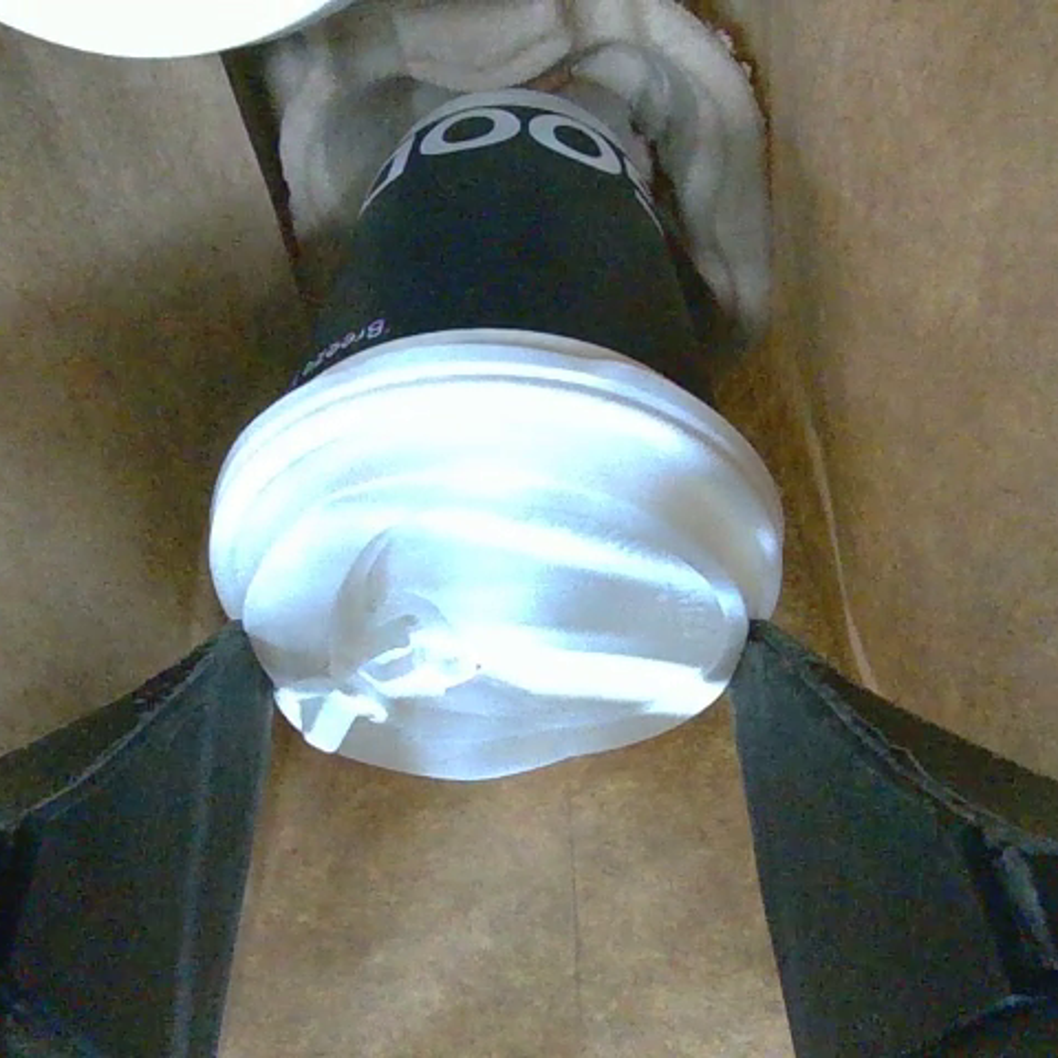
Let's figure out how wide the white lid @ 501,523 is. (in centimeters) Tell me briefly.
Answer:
Looks like 8.0 centimetres.
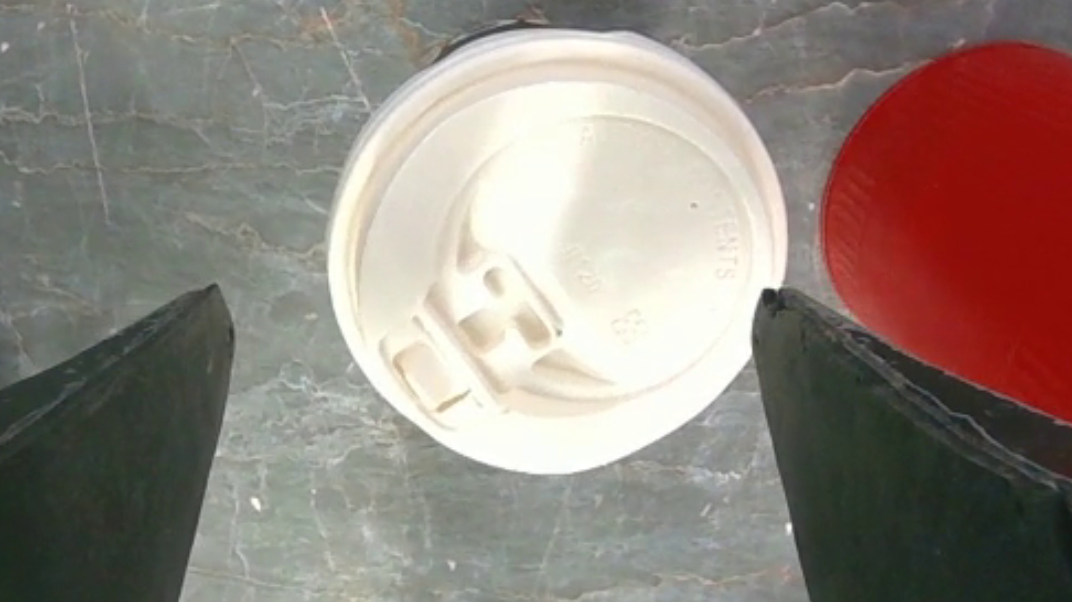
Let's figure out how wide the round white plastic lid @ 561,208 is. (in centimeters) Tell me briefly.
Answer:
Looks like 8.7 centimetres.
